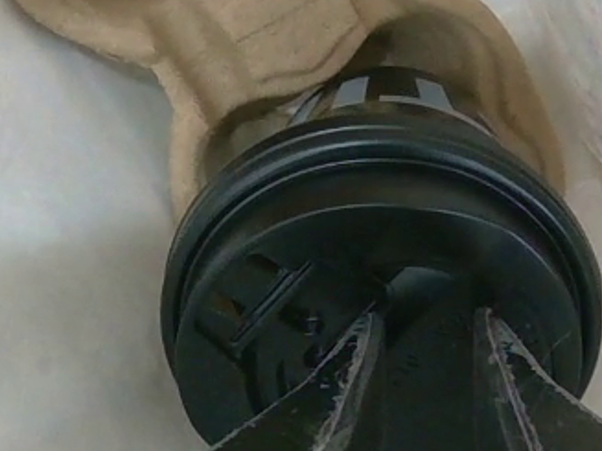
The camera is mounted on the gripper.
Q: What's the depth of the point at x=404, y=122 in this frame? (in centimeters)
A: 16.0 cm.
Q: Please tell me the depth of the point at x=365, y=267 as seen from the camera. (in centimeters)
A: I'd estimate 15.5 cm.
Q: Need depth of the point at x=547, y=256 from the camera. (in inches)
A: Approximately 5.9 in.
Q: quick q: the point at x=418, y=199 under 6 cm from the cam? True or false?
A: false
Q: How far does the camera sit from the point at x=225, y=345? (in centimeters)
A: I'd say 16.6 cm.
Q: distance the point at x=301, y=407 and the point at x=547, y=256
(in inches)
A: roughly 2.8 in
